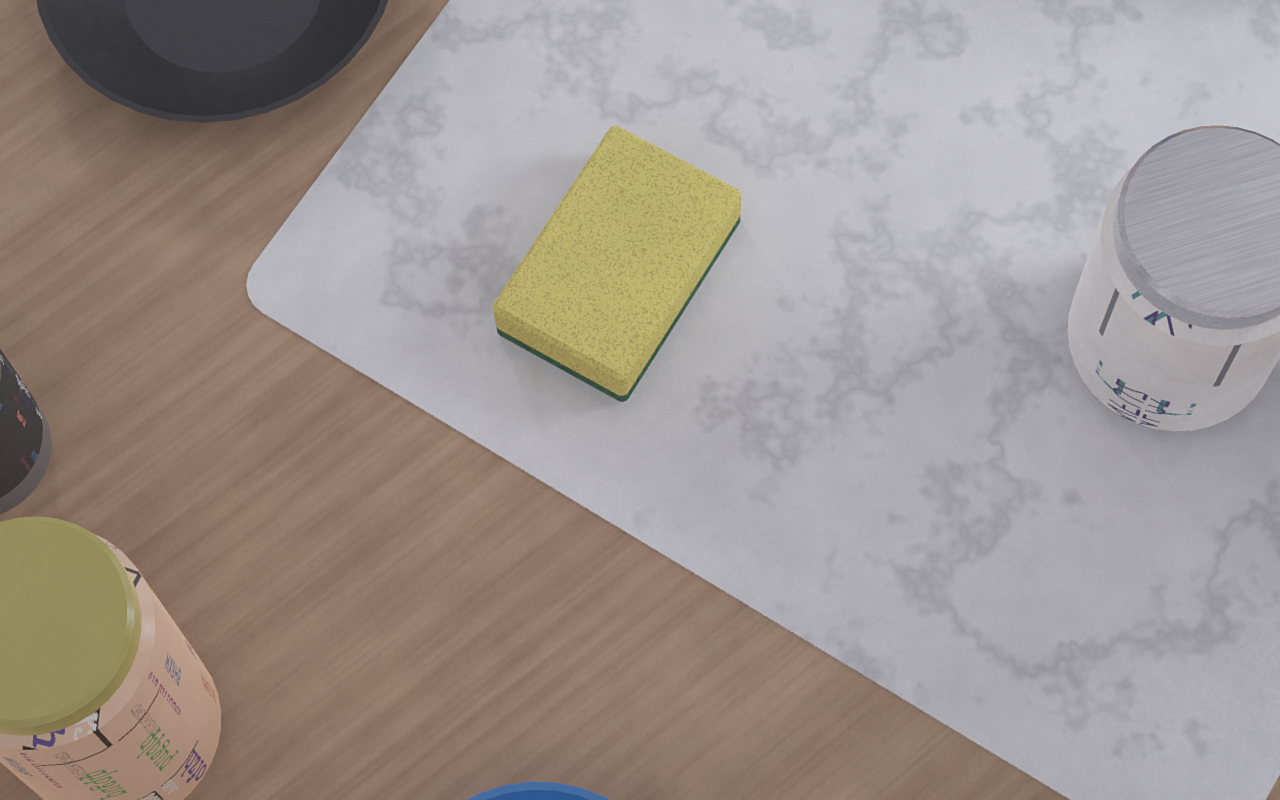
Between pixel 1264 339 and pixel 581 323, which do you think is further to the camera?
pixel 581 323

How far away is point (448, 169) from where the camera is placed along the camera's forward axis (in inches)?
41.29

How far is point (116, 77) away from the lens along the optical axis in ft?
3.44

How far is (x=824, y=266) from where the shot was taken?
103.1cm

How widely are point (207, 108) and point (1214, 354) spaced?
407 millimetres

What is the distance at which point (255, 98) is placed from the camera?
1.04 metres

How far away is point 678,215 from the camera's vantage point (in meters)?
1.01

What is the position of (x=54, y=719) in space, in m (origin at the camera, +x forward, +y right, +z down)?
(0.819, -0.185, 0.101)

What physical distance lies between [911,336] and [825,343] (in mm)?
34

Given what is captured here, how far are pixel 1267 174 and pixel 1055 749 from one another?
0.735ft

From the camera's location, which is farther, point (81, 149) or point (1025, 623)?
point (81, 149)

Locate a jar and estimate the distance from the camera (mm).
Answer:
(1184, 282), 901 mm

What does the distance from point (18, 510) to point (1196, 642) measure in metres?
0.45

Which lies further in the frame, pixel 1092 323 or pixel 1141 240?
pixel 1092 323

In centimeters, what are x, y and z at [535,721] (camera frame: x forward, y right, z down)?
(96.9, -3.9, 12.0)

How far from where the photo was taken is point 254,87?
105.1cm

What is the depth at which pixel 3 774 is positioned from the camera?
0.97 metres

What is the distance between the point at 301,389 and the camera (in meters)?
1.02
